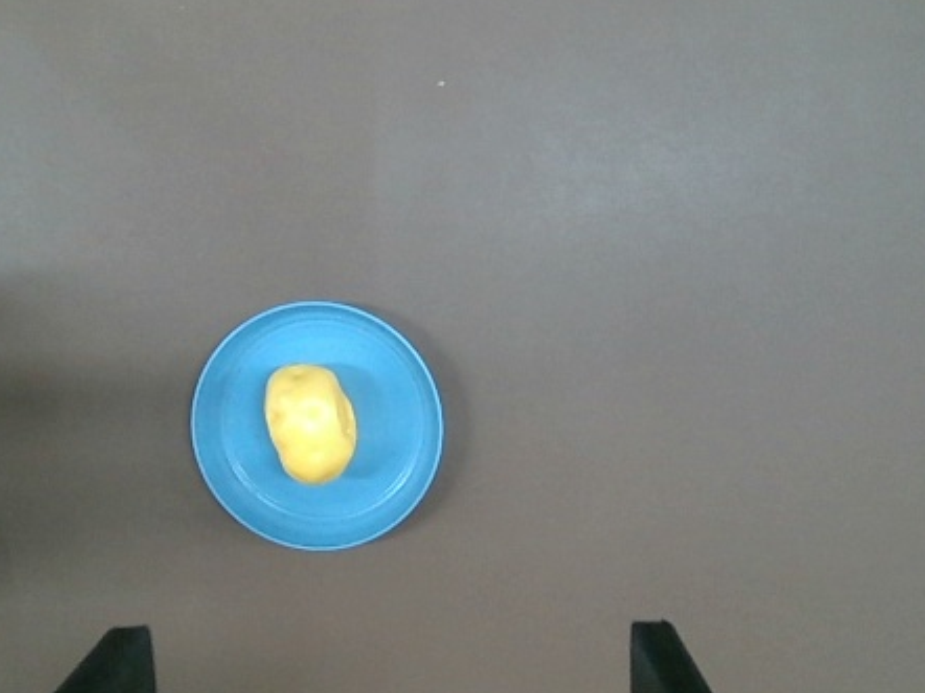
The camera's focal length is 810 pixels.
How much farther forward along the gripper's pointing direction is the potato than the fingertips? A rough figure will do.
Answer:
0.43 meters along the approach axis.
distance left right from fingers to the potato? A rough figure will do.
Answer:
Close to 0.09 meters to the left.
